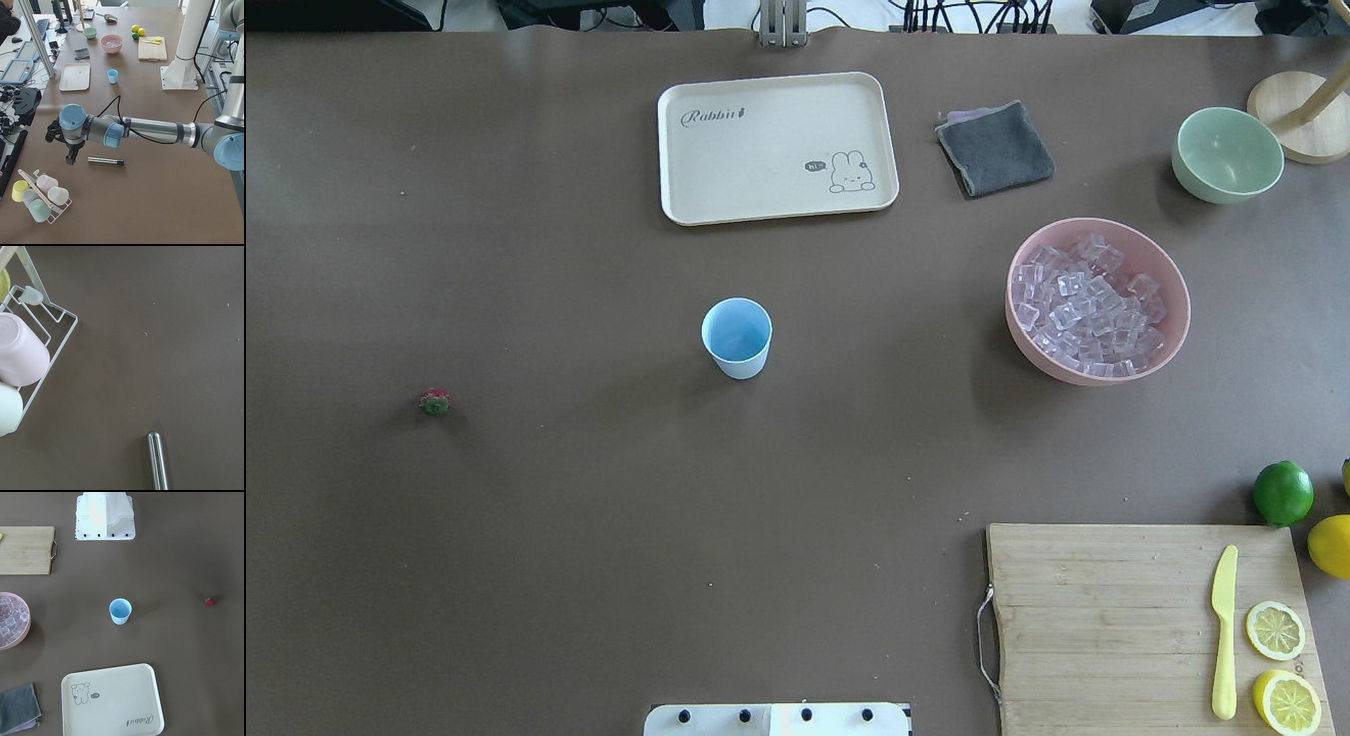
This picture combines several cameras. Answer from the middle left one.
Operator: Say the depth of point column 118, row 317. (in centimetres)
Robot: 44.9 centimetres
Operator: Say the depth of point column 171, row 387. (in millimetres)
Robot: 432 millimetres
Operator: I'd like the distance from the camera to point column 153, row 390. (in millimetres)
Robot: 429 millimetres
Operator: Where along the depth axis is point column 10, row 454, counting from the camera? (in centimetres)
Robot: 38.5 centimetres
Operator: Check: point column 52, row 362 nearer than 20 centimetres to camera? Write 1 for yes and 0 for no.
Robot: 0
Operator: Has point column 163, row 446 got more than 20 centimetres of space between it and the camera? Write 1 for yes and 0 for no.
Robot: 1
